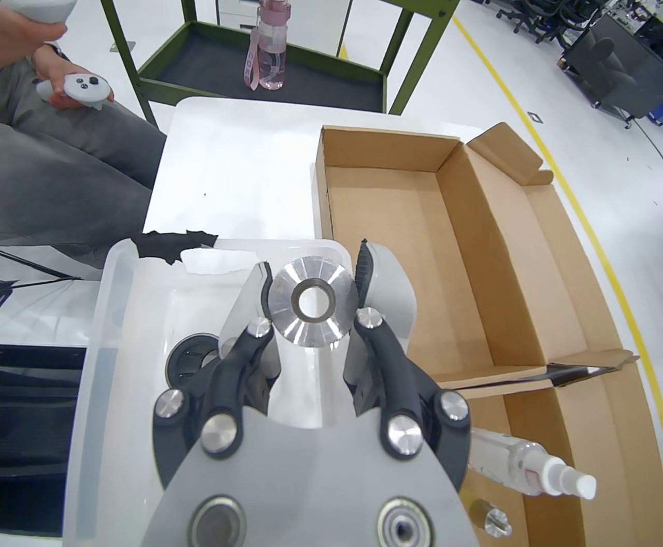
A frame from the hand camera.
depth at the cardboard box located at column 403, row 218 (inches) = 14.3
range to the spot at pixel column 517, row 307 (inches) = 10.7
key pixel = can't see any key
